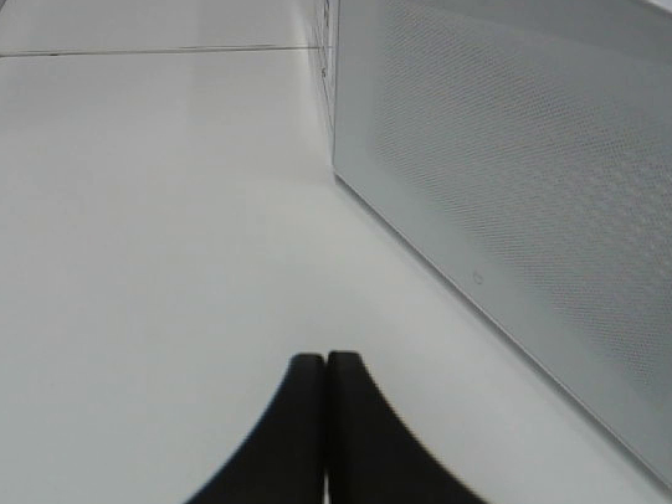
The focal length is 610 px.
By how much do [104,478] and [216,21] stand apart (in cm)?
37.0

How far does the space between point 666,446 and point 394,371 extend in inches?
4.46

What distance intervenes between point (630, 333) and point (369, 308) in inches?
4.81

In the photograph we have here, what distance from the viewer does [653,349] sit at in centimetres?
22.9

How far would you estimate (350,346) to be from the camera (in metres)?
0.299

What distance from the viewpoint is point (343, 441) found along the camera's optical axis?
0.285 feet

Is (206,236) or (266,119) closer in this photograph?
(206,236)

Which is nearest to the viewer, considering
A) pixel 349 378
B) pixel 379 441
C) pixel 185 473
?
pixel 379 441

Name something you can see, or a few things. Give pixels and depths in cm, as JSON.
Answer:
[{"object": "open door", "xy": [524, 190], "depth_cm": 24.7}]

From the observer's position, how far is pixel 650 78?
18.3 cm

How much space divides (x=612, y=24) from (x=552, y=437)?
17.3 centimetres

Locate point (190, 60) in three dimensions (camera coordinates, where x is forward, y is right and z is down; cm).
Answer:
(45.8, -10.9, -14.5)

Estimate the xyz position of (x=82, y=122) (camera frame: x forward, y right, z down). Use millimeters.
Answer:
(406, -169, -87)

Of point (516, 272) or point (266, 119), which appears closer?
point (516, 272)

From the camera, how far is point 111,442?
263 millimetres

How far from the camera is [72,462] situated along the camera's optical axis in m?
0.257

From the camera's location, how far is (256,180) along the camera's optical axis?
37.4cm

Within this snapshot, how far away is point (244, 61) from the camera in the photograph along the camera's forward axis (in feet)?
1.507
